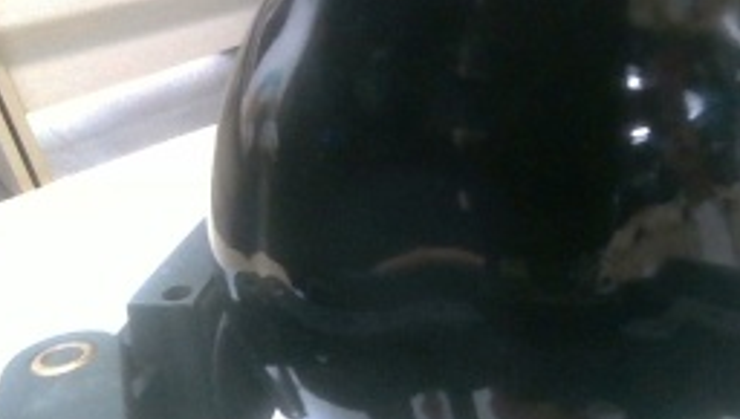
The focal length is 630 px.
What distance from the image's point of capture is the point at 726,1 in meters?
0.049

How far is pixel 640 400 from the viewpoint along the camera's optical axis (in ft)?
0.197

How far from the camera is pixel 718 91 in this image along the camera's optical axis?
0.170 feet

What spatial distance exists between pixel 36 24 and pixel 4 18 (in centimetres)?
5.5

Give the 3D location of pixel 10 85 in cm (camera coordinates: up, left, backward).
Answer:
(24.8, 70.8, -130.8)

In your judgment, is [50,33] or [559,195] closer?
[559,195]

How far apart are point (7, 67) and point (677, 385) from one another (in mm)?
1468

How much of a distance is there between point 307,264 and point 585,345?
2.8 centimetres

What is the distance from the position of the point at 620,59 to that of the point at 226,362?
0.061 metres

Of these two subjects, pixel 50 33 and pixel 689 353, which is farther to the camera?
pixel 50 33

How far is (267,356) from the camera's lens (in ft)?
0.247

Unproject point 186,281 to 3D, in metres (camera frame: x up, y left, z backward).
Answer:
(-0.009, 0.023, -0.085)

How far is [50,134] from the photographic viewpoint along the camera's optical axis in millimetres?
1717

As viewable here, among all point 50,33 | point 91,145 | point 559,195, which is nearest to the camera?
point 559,195

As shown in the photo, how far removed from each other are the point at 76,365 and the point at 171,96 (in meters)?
1.913

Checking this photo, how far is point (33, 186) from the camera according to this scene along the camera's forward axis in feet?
4.689

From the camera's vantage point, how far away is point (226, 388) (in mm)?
85

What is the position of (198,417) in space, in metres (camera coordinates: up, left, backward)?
(-0.026, 0.021, -0.083)

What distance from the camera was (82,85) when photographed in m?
1.405

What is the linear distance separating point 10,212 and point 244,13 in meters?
1.306

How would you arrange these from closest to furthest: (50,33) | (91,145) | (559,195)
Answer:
1. (559,195)
2. (50,33)
3. (91,145)

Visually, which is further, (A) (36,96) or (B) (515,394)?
(A) (36,96)

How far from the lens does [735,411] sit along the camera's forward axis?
0.063 meters
